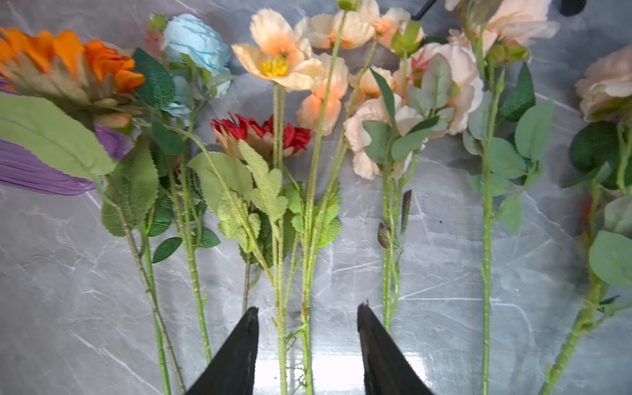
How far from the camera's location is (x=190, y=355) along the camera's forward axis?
234mm

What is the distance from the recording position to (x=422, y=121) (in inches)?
7.29

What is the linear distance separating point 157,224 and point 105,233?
0.266 ft

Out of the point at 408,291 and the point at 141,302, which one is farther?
the point at 141,302

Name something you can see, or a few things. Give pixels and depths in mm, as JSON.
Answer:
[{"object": "peach flowers", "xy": [278, 58], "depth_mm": 175}]

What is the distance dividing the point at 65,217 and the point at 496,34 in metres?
0.495

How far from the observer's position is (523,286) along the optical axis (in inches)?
8.14

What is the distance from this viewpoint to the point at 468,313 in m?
0.210

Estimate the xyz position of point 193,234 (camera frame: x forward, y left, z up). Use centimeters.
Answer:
(23.4, 12.3, -4.1)

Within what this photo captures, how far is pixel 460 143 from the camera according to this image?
0.231 m

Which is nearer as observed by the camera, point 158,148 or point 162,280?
point 158,148

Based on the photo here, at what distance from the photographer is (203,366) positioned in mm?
232

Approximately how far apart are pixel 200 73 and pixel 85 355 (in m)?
0.318

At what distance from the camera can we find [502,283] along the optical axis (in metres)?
0.209

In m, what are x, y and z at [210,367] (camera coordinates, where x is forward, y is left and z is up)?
(0.064, 0.029, -0.047)

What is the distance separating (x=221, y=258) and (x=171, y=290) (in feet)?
0.212

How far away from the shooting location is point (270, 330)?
0.747 feet

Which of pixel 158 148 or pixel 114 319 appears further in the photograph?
pixel 114 319
